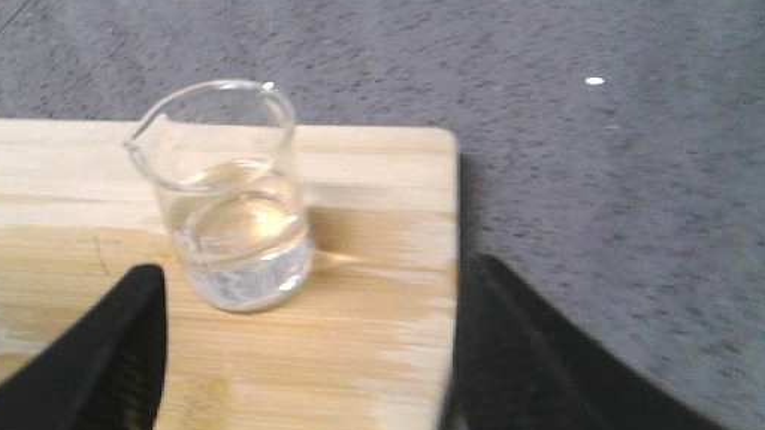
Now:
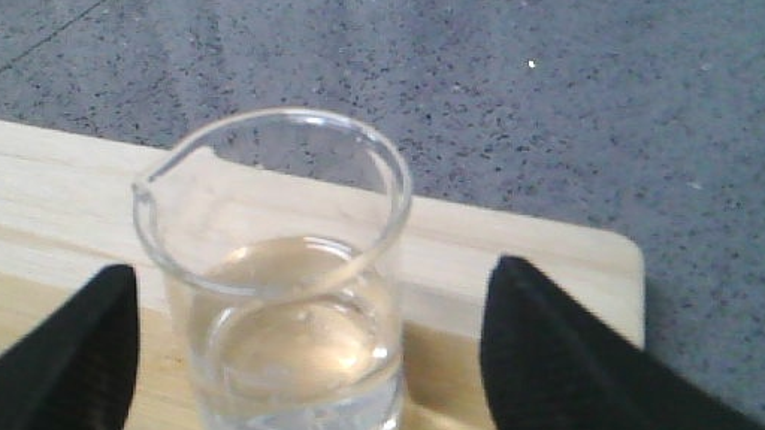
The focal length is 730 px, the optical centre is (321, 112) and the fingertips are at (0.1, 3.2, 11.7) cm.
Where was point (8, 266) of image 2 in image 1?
[21, 219]
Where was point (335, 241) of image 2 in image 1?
[254, 160]
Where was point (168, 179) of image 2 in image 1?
[144, 137]
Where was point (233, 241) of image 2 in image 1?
[193, 169]
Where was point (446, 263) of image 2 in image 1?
[331, 166]
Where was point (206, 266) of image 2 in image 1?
[181, 183]
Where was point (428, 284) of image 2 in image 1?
[320, 181]
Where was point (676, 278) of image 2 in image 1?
[483, 152]
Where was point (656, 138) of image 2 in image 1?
[471, 58]
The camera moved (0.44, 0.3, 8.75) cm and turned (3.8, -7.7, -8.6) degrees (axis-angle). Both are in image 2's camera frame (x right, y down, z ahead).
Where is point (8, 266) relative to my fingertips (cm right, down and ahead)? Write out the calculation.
Same point in image 1: (21, 219)
Lens distortion: small
Without the rotation = (21, 219) rotated by (-3.8, 7.7, 8.6) degrees = (112, 225)
Disparity in x = 112 - 8 = 104 px
Pixels from centre = 112 - 321 = -209 px
Depth = (focal length * move right - pixels from centre * move ahead) / disparity = (730 * 0.44 - (-209) * 8.75) / 104 = (321.2 - (-1828.75)) / 104 = 2149.95 / 104 = 20.7 cm
Right of the camera = (x - centre x) * depth / focal length = (8 - 321) * 20.7 / 730 = -8.9 cm
Down from the camera = (y - centre y) * depth / focal length = (266 - 112) * 20.7 / 730 = 4.4 cm
Offset = (right, down, depth) - fingertips = (-8.9, 4.4, 20.7) - (0.1, 3.2, 11.7) = (-9.0, 1.2, 9.0) cm
Would the fingertips close on that exact spot? no
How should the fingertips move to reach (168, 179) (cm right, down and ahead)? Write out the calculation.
Same point in image 1: (144, 137)
Lens distortion: small
Without the rotation = (144, 137) rotated by (-3.8, 7.7, 8.6) degrees = (239, 165)
Disparity in x = 239 - 168 = 71 px
Pixels from centre = 239 - 321 = -82 px
Depth = (focal length * move right - pixels from centre * move ahead) / disparity = (730 * 0.44 - (-82) * 8.75) / 71 = (321.2 - (-717.5)) / 71 = 1038.7 / 71 = 14.6 cm
Right of the camera = (x - centre x) * depth / focal length = (168 - 321) * 14.6 / 730 = -3.1 cm
Down from the camera = (y - centre y) * depth / focal length = (179 - 112) * 14.6 / 730 = 1.3 cm
Offset = (right, down, depth) - fingertips = (-3.1, 1.3, 14.6) - (0.1, 3.2, 11.7) = (-3.2, -1.9, 2.9) cm
Would the fingertips close on that exact spot? no
